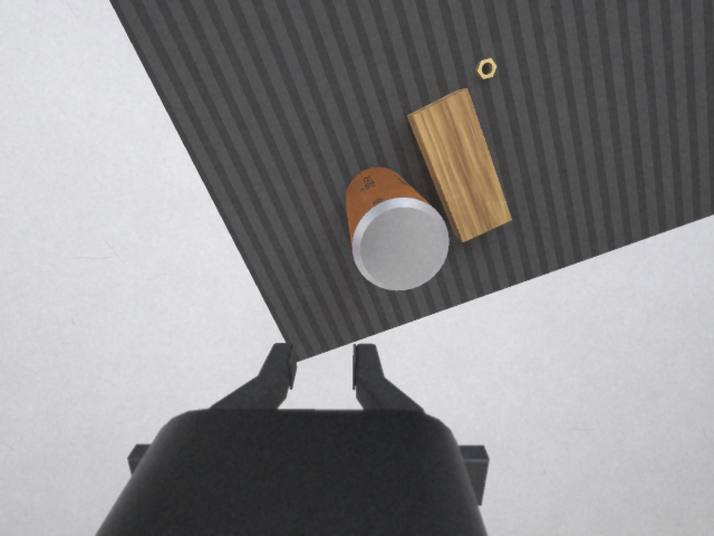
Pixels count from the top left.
**The can @ x=394, y=231 nearer to the lens than the nut @ x=491, y=70?
[a] Yes
[b] No**
[a] Yes

**Point x=99, y=422 nearer to the lens than point x=658, y=31?
[a] No
[b] Yes**
[a] No

**Point x=413, y=249 nearer to the lens than the block @ x=460, y=164?
[a] Yes
[b] No**
[a] Yes

**Point x=490, y=366 nearer to the lens than point x=0, y=209?
[a] Yes
[b] No**
[b] No

**Q: distance between the nut @ x=491, y=70 and the block @ x=460, y=164?
[a] 1.4 inches
[b] 2.9 inches**
[b] 2.9 inches

**the camera and point x=706, y=27 more than 7 inches apart?
[a] Yes
[b] No**
[a] Yes

**the camera and point x=514, y=309 less than 7.6 inches apart?
[a] Yes
[b] No**
[b] No

